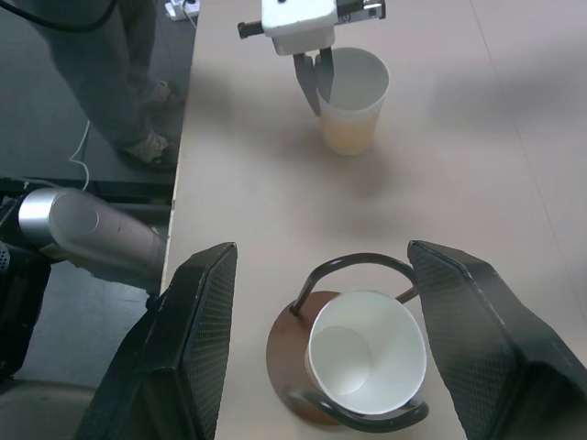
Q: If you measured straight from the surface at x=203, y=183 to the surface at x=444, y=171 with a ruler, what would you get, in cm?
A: 25.3 centimeters
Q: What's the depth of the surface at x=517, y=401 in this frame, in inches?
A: 2.4 inches
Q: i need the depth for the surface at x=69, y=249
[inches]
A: 15.6 inches
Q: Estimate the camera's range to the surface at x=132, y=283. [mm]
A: 515 millimeters
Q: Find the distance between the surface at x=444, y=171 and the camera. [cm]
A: 38.2 centimeters
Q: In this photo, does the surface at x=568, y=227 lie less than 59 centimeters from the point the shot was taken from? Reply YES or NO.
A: YES
